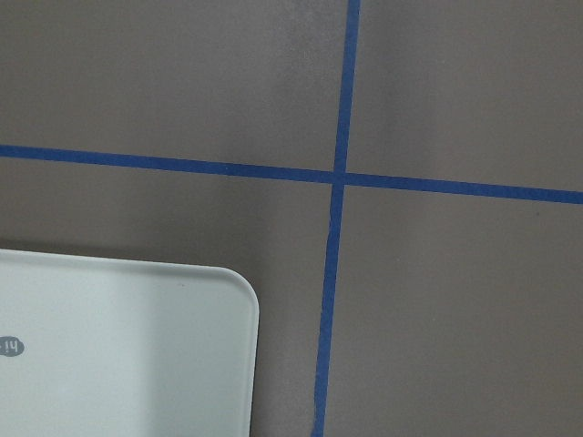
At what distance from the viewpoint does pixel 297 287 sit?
13.53 inches

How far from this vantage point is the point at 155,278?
34.3 cm

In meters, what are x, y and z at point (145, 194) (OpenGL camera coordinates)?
(-0.121, 0.019, -0.349)

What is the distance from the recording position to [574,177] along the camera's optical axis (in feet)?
1.12

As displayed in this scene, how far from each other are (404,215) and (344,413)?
168mm

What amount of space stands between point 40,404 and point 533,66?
19.32 inches

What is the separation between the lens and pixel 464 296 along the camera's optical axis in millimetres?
341

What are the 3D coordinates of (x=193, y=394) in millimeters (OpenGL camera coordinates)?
(-79, -144, -339)

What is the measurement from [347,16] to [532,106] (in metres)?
0.17

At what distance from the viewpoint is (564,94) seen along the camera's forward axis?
34.5 centimetres

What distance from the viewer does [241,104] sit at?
350 mm

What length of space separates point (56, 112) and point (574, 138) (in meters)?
0.43

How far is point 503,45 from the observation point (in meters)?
0.35

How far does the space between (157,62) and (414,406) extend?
0.35 m

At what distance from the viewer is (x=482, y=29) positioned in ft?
1.14

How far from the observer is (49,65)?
13.91 inches

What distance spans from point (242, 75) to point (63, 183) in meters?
0.17

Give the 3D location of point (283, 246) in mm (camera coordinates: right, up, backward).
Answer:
(-6, -24, -345)
